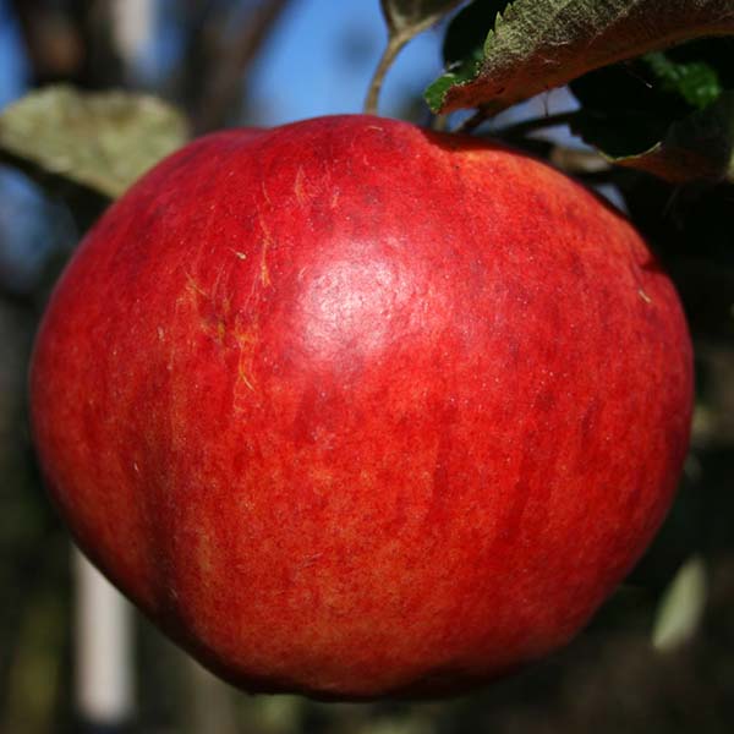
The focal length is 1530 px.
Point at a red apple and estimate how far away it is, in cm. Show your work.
Location: (363, 405)
Edges: (31, 381), (686, 425)
Span in the image = √((686 - 31)² + (425 - 381)²) = 656 px
Physical span ≈ 7.9 cm
Distance = focal length × physical span / span in the image = 1530 × 7.9 / 656 = 18.4 cm
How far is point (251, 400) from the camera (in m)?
0.179
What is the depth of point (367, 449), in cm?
17.8
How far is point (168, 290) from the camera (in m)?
0.185
